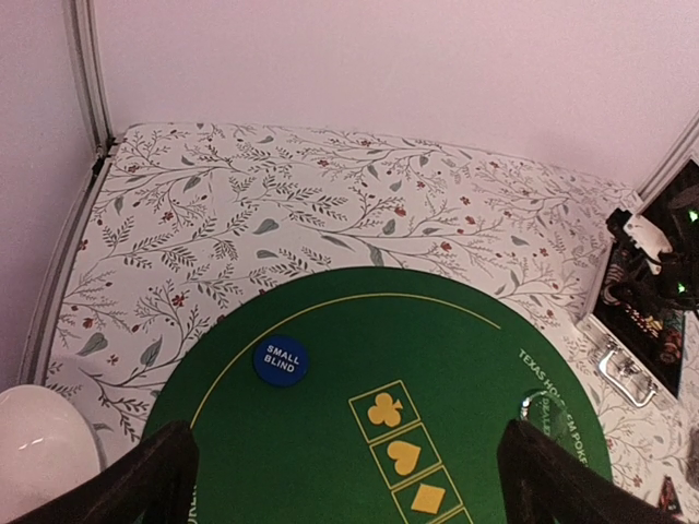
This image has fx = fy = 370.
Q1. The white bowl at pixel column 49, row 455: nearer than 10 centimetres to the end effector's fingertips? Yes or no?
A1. No.

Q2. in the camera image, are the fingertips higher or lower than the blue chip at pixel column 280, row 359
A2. Lower.

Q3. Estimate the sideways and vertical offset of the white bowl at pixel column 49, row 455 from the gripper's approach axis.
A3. 239 millimetres left, 144 millimetres down.

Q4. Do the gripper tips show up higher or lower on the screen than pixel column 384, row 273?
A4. Lower.

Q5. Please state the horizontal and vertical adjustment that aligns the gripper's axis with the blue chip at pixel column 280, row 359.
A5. 60 millimetres left, 133 millimetres down.

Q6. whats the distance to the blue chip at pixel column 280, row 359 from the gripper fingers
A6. About 237 millimetres.

